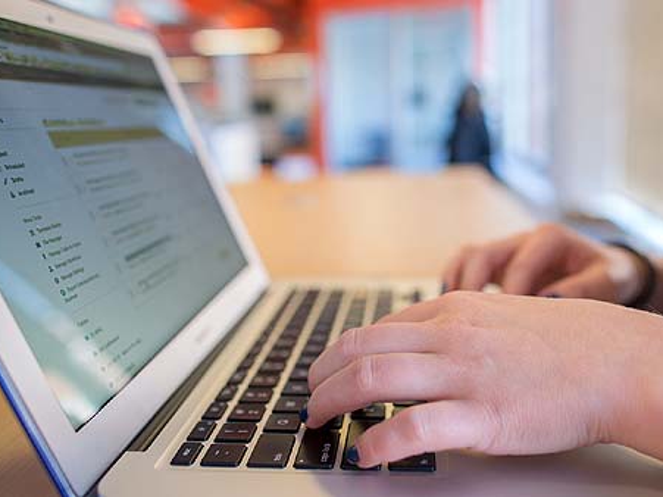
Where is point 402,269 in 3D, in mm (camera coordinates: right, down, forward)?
(106, 32, 921)

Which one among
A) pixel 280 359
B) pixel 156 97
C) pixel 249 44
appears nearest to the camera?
pixel 280 359

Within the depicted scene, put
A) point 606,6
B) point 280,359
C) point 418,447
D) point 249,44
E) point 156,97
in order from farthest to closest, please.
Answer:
1. point 249,44
2. point 606,6
3. point 156,97
4. point 280,359
5. point 418,447

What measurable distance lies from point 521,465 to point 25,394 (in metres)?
0.26

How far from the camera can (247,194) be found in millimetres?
1826

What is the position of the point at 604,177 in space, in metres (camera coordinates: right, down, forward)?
(1.27, -0.33, 2.81)

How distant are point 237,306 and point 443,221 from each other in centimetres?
71

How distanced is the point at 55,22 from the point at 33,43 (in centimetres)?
5

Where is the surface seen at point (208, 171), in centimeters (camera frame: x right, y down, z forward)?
(-15, -10, 77)

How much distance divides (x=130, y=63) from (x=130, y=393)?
1.29ft

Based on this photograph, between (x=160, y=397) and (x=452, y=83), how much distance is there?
7.31 m

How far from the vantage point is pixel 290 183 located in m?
2.06

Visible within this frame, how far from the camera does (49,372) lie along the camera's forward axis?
13.5 inches

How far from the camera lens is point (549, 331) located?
0.35 metres

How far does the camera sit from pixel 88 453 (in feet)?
1.13

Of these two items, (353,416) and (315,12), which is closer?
(353,416)

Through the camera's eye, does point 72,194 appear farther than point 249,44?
No

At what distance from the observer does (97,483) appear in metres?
0.34

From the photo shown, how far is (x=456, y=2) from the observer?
6739 millimetres

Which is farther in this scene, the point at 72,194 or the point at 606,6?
the point at 606,6

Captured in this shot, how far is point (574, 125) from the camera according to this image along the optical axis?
2859 millimetres

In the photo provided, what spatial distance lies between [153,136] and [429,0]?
6.73 meters

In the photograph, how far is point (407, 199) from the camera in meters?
1.60
